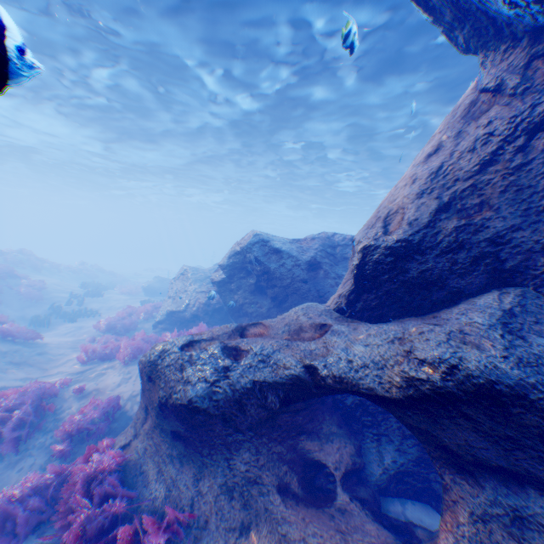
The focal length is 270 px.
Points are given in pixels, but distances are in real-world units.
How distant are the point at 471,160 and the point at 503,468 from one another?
4.14m

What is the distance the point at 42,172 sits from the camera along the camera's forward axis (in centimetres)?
3644

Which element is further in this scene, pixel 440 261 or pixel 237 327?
pixel 237 327

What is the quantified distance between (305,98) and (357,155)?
321 inches

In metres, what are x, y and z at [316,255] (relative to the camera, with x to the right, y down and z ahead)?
(1.50, -0.56, 9.17)

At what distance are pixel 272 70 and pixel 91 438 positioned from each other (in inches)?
580

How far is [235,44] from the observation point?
1082 cm

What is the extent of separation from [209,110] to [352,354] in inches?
667

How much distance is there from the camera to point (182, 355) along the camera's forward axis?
4898 millimetres

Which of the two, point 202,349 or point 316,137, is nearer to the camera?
point 202,349

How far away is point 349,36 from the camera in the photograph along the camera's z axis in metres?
4.57

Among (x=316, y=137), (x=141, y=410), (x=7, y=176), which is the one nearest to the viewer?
(x=141, y=410)

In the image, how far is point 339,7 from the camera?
8.80 metres

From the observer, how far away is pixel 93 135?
21.8 meters

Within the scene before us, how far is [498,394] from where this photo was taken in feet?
9.76

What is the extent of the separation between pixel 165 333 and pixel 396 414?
870 cm

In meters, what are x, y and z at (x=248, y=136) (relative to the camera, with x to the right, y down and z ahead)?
(-1.64, -9.50, 19.06)

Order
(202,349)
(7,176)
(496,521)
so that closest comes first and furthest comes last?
(496,521), (202,349), (7,176)

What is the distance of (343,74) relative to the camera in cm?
1188

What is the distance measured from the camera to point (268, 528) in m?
4.14

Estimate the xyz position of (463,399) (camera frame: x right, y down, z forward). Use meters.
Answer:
(2.20, 1.46, 3.12)

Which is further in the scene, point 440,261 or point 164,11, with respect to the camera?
point 164,11

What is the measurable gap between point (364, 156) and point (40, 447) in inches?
897
